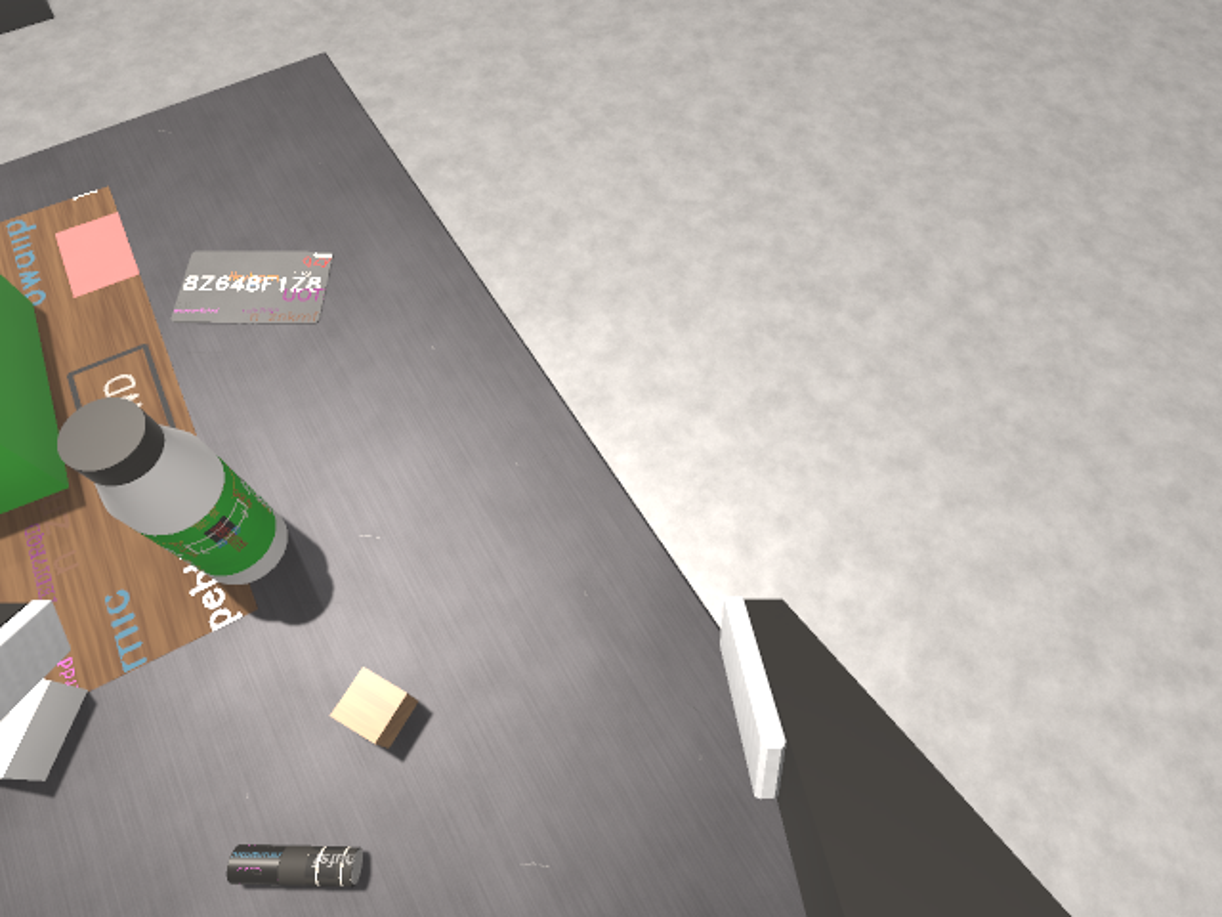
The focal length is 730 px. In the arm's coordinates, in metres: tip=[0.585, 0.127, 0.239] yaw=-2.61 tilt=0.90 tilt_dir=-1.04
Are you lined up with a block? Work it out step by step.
Block: pixel (375, 707)
Spot straight below the gripper: (544, 766)
Error right in the picture ≈ -0.072 m
Error up in the picture ≈ 0.022 m
Picture right, in the arm's axes = (cos(yaw), sin(yaw)) = (cos(-2.61), sin(-2.61)) = (-0.862, -0.507)
Picture up, in the arm's axes = (-sin(yaw), cos(yaw)) = (0.507, -0.862)
Move = error right * picture right + error up * picture up = -0.072 * (-0.862, -0.507) + 0.022 * (0.507, -0.862) = (0.073, 0.018) m
Goal = tip + move = (0.585, 0.127) + (0.073, 0.018) = (0.658, 0.145) m
Length of the move = sqrt(0.073^2 + 0.018^2) = 0.075 m
Lined up (within 0.02 m)? 0.075 >= 0.02, so no
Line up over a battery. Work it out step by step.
Battery: pixel (294, 866)
Spot straight below the gripper: (544, 766)
Error right in the picture ≈ -0.098 m
Error up in the picture ≈ -0.037 m
Picture right, in the arm's axes = (cos(yaw), sin(yaw)) = (cos(-2.61), sin(-2.61)) = (-0.862, -0.507)
Picture up, in the arm's axes = (-sin(yaw), cos(yaw)) = (0.507, -0.862)
Move = error right * picture right + error up * picture up = -0.098 * (-0.862, -0.507) + (-0.037) * (0.507, -0.862) = (0.066, 0.082) m
Goal = tip + move = (0.585, 0.127) + (0.066, 0.082) = (0.651, 0.209) m
Length of the move = sqrt(0.066^2 + 0.082^2) = 0.105 m
Already lined up (within 0.02 m)? 0.105 >= 0.02, so no
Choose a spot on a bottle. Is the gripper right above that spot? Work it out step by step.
Bottle: pixel (172, 490)
Spot straight below the gripper: (544, 766)
Error right in the picture ≈ -0.140 m
Error up in the picture ≈ 0.094 m
Picture right, in the arm's axes = (cos(yaw), sin(yaw)) = (cos(-2.61), sin(-2.61)) = (-0.862, -0.507)
Picture up, in the arm's axes = (-sin(yaw), cos(yaw)) = (0.507, -0.862)
Move = error right * picture right + error up * picture up = -0.140 * (-0.862, -0.507) + 0.094 * (0.507, -0.862) = (0.168, -0.010) m
Goal = tip + move = (0.585, 0.127) + (0.168, -0.010) = (0.753, 0.117) m
Length of the move = sqrt(0.168^2 + (-0.010)^2) = 0.168 m
Lined up (within 0.02 m)? 0.168 >= 0.02, so no
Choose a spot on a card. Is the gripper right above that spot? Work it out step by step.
Card: pixel (252, 287)
Spot straight below the gripper: (544, 766)
Error right in the picture ≈ -0.183 m
Error up in the picture ≈ 0.267 m
Picture right, in the arm's axes = (cos(yaw), sin(yaw)) = (cos(-2.61), sin(-2.61)) = (-0.862, -0.507)
Picture up, in the arm's axes = (-sin(yaw), cos(yaw)) = (0.507, -0.862)
Move = error right * picture right + error up * picture up = -0.183 * (-0.862, -0.507) + 0.267 * (0.507, -0.862) = (0.293, -0.137) m
Goal = tip + move = (0.585, 0.127) + (0.293, -0.137) = (0.878, -0.010) m
Length of the move = sqrt(0.293^2 + (-0.137)^2) = 0.323 m
Lined up (within 0.02 m)? 0.323 >= 0.02, so no
